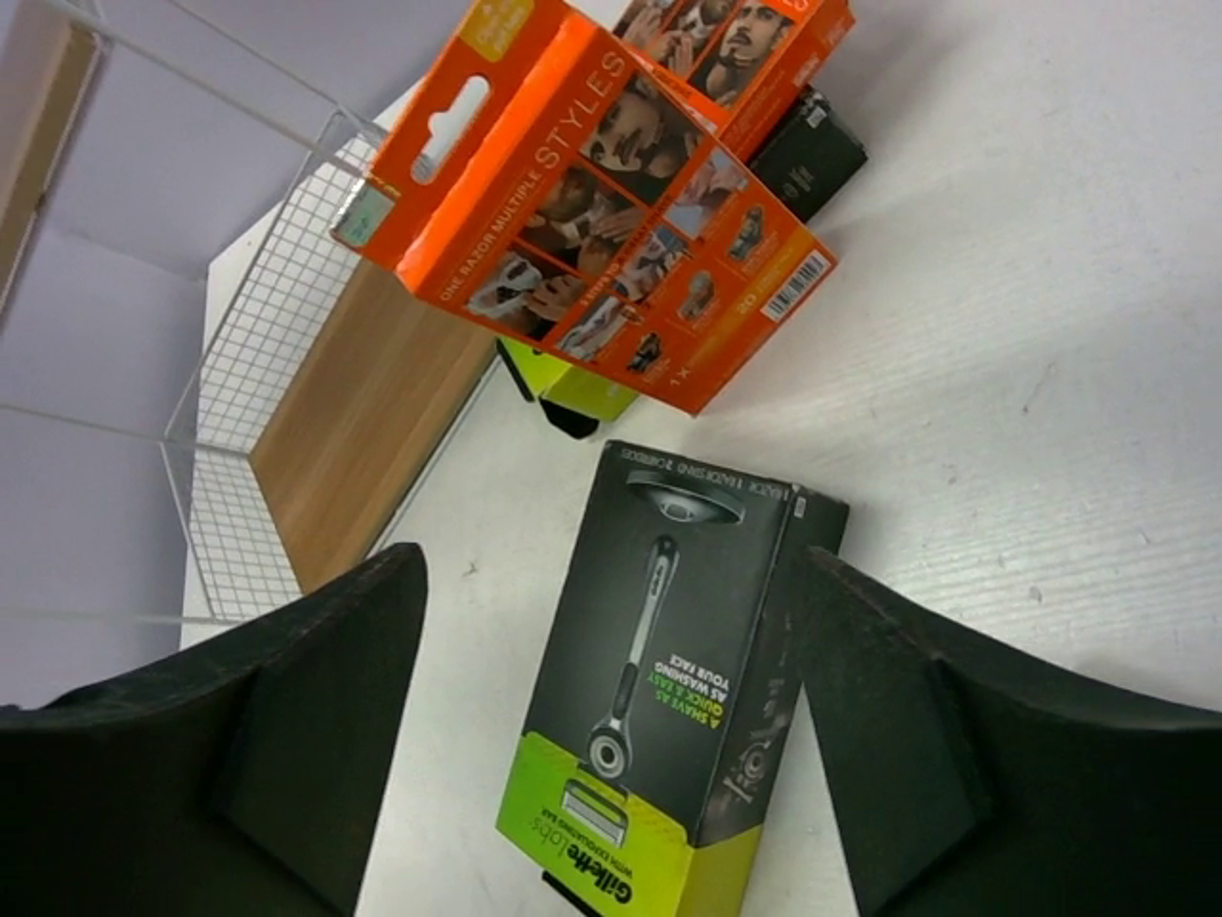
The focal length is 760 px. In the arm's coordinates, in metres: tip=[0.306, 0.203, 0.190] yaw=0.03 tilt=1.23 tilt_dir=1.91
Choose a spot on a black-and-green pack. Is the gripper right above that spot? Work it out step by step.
Black-and-green pack: pixel (669, 652)
Spot straight below the gripper: (918, 596)
Offset right in the picture ~ -0.079 m
Offset up in the picture ~ -0.021 m
Picture right, in the arm's axes = (cos(yaw), sin(yaw)) = (cos(0.03), sin(0.03)) = (1.000, 0.030)
Picture up, in the arm's axes = (-sin(yaw), cos(yaw)) = (-0.030, 1.000)
Move = offset right * picture right + offset up * picture up = -0.079 * (1.000, 0.030) + (-0.021) * (-0.030, 1.000) = (-0.078, -0.023) m
New position = tip + move = (0.306, 0.203) + (-0.078, -0.023) = (0.228, 0.180) m
Distance to move = sqrt((-0.078)**2 + (-0.023)**2) = 0.081 m
Lined up (within 0.02 m)? 0.081 >= 0.02, so no
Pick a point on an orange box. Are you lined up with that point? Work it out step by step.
Orange box: pixel (594, 213)
Spot straight below the gripper: (918, 596)
Offset right in the picture ~ -0.049 m
Offset up in the picture ~ 0.122 m
Picture right, in the arm's axes = (cos(yaw), sin(yaw)) = (cos(0.03), sin(0.03)) = (1.000, 0.030)
Picture up, in the arm's axes = (-sin(yaw), cos(yaw)) = (-0.030, 1.000)
Move = offset right * picture right + offset up * picture up = -0.049 * (1.000, 0.030) + 0.122 * (-0.030, 1.000) = (-0.053, 0.121) m
New position = tip + move = (0.306, 0.203) + (-0.053, 0.121) = (0.253, 0.324) m
Distance to move = sqrt((-0.053)**2 + 0.121**2) = 0.132 m
Lined up (within 0.02 m)? 0.132 >= 0.02, so no
